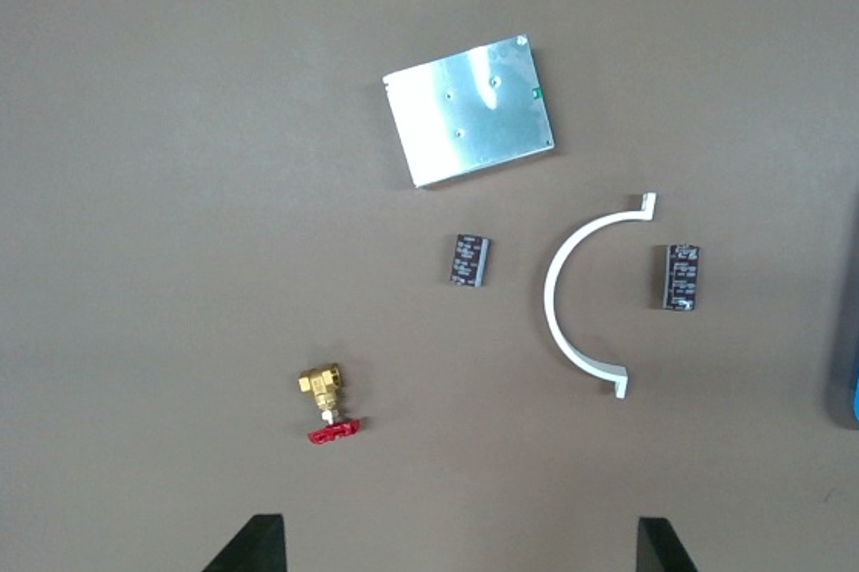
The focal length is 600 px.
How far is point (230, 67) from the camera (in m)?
0.553
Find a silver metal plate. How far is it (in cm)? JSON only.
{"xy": [468, 110], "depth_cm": 52.5}
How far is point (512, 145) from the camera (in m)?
0.532
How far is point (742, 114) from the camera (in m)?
0.561
